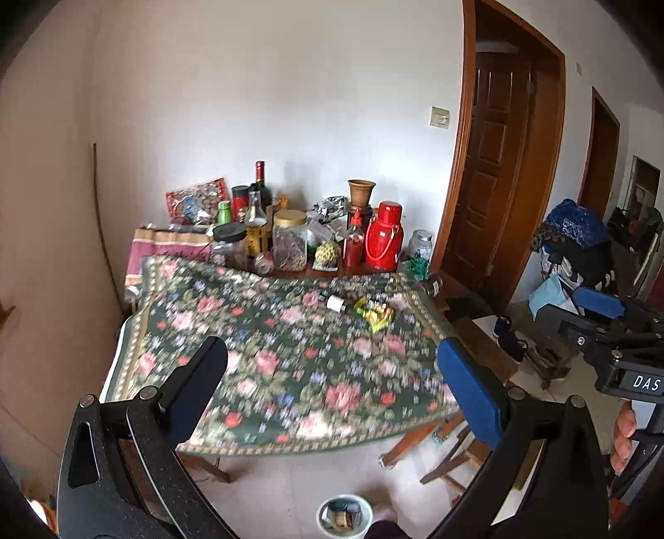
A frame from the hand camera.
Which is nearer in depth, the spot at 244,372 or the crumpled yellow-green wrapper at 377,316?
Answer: The spot at 244,372.
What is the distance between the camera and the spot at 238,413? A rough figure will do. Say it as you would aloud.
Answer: Thirty-five centimetres.
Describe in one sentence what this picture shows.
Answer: A table with a flowery cover stands against a pale wall with jars, bottles and a red flask crowded along its back edge, while black gripper arms reach in from the bottom and a wooden door stands to the right.
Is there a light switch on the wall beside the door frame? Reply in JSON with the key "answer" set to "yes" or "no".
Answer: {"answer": "yes"}
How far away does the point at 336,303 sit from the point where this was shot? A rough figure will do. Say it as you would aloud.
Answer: Fifty-eight centimetres.
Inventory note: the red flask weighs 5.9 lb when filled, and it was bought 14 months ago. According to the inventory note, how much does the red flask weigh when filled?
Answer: The red flask weighs 5.9 lb when filled.
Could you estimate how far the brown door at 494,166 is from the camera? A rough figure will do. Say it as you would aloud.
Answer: One hundred forty-seven centimetres.
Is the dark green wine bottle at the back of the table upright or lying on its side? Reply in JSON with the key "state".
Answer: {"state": "upright"}
